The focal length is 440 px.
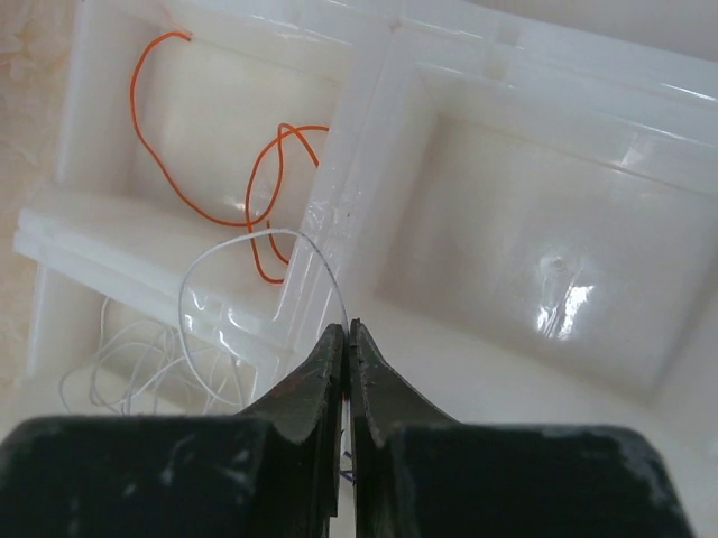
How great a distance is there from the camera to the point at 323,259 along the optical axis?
161mm

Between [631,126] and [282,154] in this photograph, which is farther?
[282,154]

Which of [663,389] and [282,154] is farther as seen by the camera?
[282,154]

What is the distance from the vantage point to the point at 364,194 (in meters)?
0.155

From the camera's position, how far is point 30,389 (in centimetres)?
25.9

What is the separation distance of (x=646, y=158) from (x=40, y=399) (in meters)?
0.333

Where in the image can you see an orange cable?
(215,220)

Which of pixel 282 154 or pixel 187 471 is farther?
pixel 282 154

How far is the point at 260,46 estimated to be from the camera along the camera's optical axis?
20.8cm

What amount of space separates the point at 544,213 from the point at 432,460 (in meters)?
0.200

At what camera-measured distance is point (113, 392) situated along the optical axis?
0.292m

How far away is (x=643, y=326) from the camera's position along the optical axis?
0.205 meters

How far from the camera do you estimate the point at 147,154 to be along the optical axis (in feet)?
0.854

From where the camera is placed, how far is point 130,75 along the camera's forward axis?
240 mm

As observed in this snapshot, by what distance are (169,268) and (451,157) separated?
0.140 metres

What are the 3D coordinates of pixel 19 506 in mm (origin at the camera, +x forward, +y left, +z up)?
(30, 23, -16)

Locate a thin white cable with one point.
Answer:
[229, 242]

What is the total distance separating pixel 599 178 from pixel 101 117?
256 millimetres

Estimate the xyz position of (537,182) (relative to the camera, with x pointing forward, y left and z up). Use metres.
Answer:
(0.207, -0.085, 0.043)
